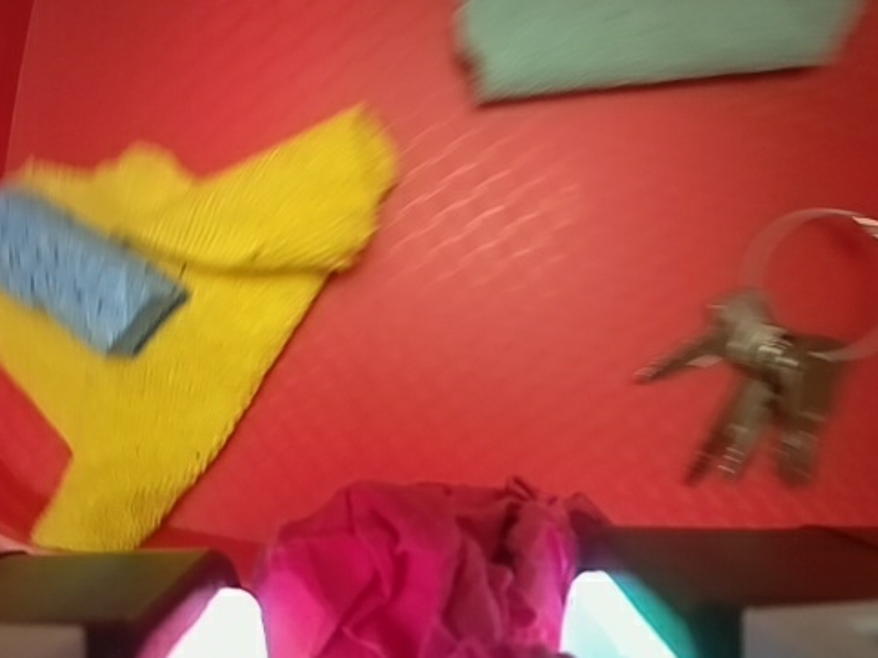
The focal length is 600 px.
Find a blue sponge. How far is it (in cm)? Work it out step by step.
Pixel: (19, 240)
Opposite edges: (41, 308), (90, 231)
Apparent size = sqrt((90 - 41)**2 + (308 - 231)**2) = 91 px
True size ~ 2.9 cm
Depth = focal length * true size / apparent size = 600 * 2.9 / 91 = 19.1 cm
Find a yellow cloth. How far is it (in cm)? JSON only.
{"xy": [253, 237], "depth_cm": 18.6}
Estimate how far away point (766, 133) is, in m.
0.192
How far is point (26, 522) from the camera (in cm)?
20.3
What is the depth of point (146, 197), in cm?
19.0
